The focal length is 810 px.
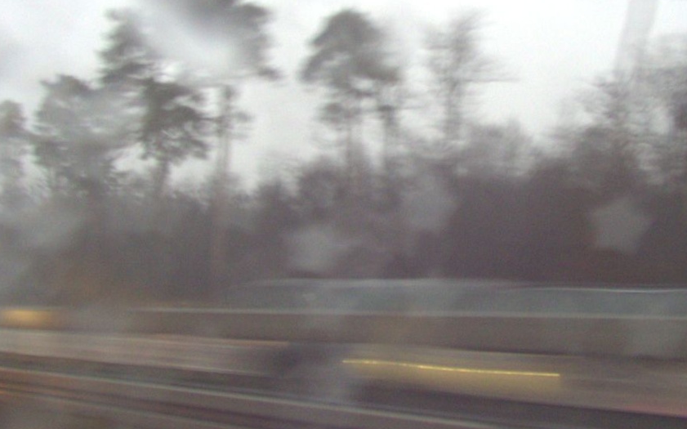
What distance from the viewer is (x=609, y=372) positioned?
11.5 ft

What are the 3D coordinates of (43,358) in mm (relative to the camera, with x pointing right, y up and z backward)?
(-3057, -1434, -8384)

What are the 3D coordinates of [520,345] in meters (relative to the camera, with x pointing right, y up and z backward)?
(0.86, -0.61, -3.87)

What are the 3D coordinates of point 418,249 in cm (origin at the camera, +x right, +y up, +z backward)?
(40, -18, -429)

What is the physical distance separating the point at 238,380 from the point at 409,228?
8.83 meters

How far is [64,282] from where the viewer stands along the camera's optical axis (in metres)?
58.9

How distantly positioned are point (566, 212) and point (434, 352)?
94.5 feet

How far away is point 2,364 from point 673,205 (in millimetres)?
27200

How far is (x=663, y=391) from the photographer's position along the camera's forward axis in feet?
11.5

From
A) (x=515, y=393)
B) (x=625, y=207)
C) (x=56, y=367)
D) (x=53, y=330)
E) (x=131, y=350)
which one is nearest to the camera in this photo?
(x=131, y=350)

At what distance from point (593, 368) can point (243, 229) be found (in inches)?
1961

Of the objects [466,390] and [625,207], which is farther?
[625,207]

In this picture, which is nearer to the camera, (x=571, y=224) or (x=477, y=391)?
(x=477, y=391)

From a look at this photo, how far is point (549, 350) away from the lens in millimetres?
3721

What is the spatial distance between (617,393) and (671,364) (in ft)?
1.47

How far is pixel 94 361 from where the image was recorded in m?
7.62

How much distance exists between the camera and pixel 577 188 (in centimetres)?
3202

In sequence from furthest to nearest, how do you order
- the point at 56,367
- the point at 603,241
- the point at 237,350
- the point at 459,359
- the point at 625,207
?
the point at 625,207
the point at 603,241
the point at 56,367
the point at 237,350
the point at 459,359

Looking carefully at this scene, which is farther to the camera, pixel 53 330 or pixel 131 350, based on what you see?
pixel 53 330

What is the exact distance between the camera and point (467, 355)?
13.3ft

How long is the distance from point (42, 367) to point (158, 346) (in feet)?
9.29

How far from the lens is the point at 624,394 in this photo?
142 inches

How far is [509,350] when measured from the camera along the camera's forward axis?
3.90 m
